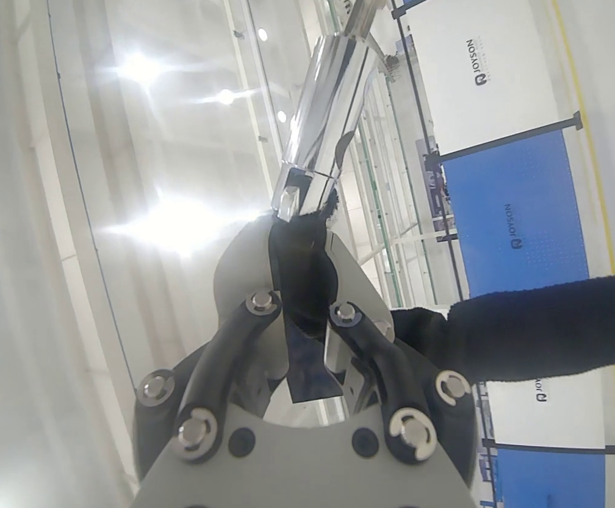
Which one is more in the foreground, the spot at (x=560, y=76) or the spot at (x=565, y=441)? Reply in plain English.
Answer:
In the comparison between the spot at (x=560, y=76) and the spot at (x=565, y=441), the closer to the camera is the spot at (x=560, y=76).
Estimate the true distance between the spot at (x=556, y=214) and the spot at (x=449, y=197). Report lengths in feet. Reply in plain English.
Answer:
Between the spot at (x=556, y=214) and the spot at (x=449, y=197), the distance is 2.8ft.
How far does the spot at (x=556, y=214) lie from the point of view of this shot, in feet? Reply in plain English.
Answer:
In this image, the depth of the spot at (x=556, y=214) is roughly 7.7ft.
